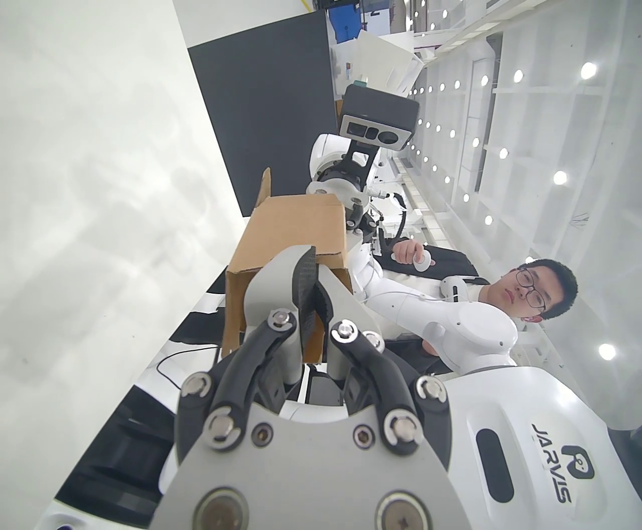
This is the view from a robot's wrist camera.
- What distance is pixel (504, 318) from the camera at?
a: 0.87 m b: 1.76 m c: 3.59 m d: 0.43 m
- d
- From this vantage point, how far off is pixel (320, 125)?
a: 0.22 m b: 0.96 m c: 0.46 m d: 2.03 m
- b
- Is pixel (423, 315) further away from the camera than pixel (541, 174)?
a: No b: Yes
- a
- Tell me if pixel (350, 323) is beyond 0.05 m from the camera.
a: Yes b: No
- a
- distance pixel (254, 158) and pixel (320, 125)
a: 0.07 m b: 0.33 m c: 0.15 m
- b
- Let me know the depth of pixel (90, 434).
a: 0.51 m b: 0.27 m c: 0.14 m
- b
- Camera-to-pixel (254, 158) range?
a: 3.95 m b: 0.57 m c: 2.07 m d: 1.08 m
- d
